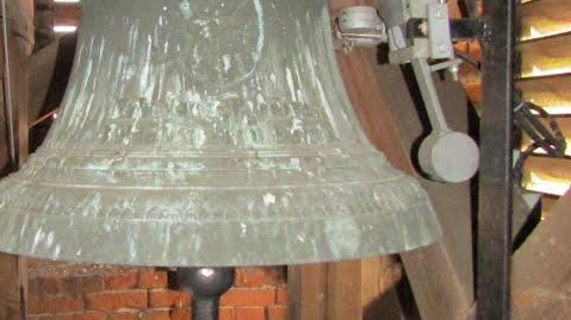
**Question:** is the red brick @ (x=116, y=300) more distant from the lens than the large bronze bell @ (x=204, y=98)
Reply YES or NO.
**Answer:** YES

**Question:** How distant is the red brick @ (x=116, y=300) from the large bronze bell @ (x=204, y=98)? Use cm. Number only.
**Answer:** 272.7

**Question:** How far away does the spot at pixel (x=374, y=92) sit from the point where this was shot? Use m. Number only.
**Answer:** 3.065

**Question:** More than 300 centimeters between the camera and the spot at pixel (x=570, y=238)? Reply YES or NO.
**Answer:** NO

